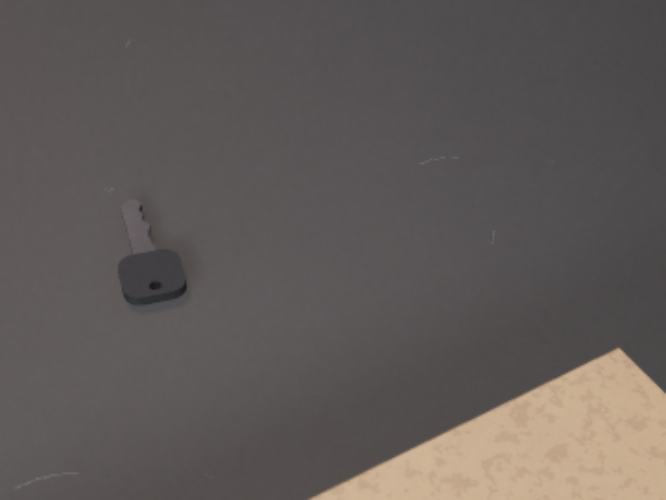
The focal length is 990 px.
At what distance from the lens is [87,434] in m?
0.28

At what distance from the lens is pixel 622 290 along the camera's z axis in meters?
0.33

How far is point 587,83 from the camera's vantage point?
41.6 centimetres

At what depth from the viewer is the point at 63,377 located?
0.963ft

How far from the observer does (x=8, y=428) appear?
0.918 ft

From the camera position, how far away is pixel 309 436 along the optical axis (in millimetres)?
281
